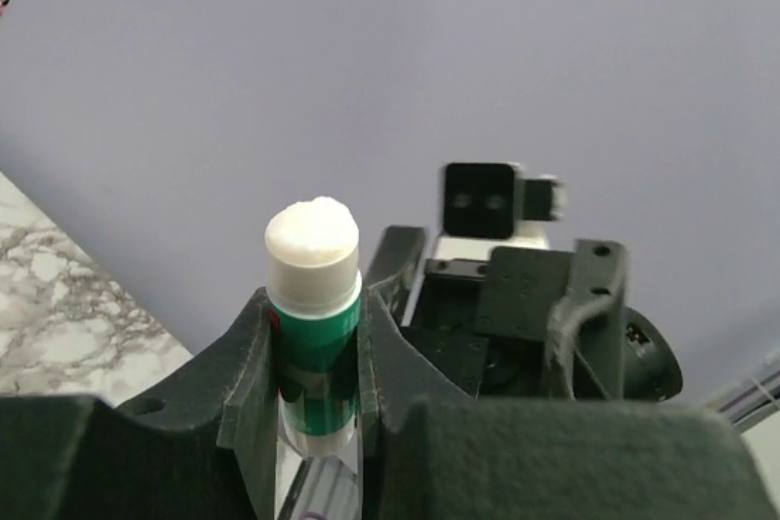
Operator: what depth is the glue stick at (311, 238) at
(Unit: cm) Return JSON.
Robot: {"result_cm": 10.2}
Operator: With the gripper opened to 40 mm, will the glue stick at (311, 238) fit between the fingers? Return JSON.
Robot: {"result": true}
